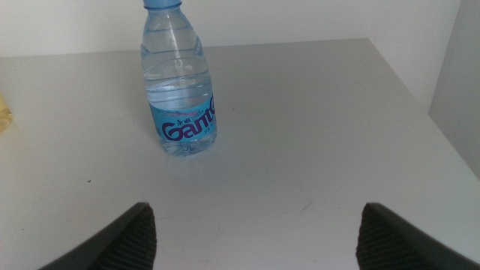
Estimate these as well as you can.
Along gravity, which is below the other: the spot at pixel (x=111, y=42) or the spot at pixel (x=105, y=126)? The spot at pixel (x=105, y=126)
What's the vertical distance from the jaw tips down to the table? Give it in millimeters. 128 millimeters
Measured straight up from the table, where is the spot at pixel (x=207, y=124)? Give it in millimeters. 40 millimeters
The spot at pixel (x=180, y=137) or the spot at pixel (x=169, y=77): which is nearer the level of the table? The spot at pixel (x=180, y=137)
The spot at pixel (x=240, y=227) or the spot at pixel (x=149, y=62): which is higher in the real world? The spot at pixel (x=149, y=62)
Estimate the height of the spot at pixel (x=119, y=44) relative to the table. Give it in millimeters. 17 millimeters
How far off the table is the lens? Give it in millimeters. 222 millimeters
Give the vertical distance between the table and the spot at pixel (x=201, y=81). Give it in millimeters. 82 millimeters
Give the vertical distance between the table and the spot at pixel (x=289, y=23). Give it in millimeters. 37 millimeters
